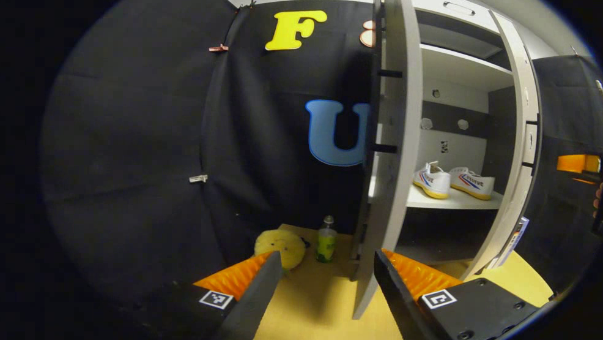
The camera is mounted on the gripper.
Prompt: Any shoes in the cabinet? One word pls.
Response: Yes

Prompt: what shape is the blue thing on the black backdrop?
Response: It's shaped like a letter U.

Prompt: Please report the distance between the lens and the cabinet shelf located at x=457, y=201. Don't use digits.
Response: thirty-eight centimetres

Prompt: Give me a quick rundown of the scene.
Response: A gripper with orange fingers and square markers faces a light wooden surface with a grey-white cabinet on it, its door open and items inside. A yellow fuzzy round object and a clear bottle with a green label sit to the left of the door. Black fabric covers the background, with colored letters on it.

